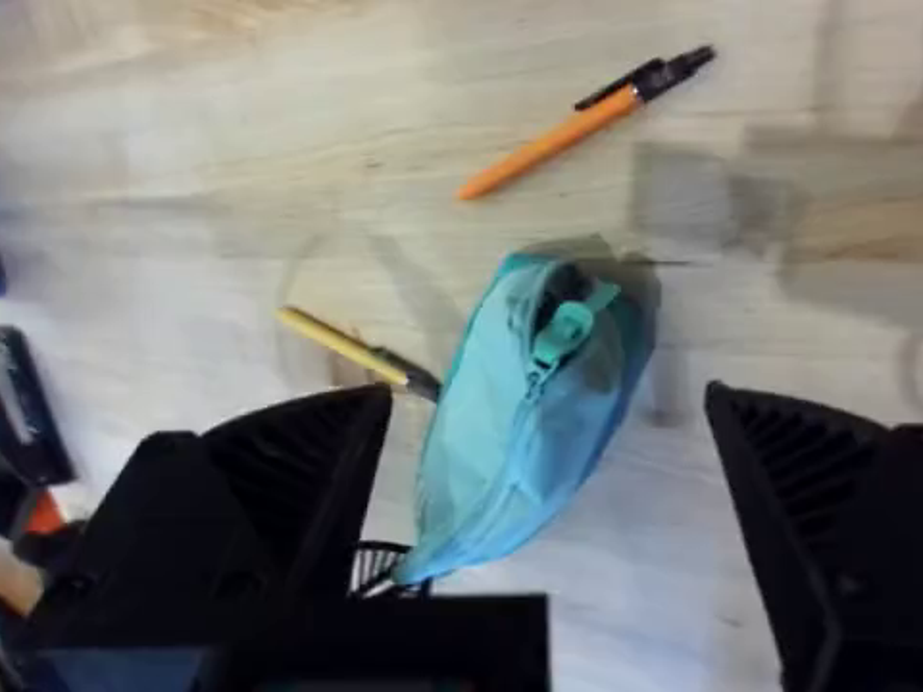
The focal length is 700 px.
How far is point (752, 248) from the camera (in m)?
0.306
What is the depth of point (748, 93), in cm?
28.2
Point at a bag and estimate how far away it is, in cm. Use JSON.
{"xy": [529, 444], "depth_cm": 30.6}
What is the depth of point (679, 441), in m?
0.365
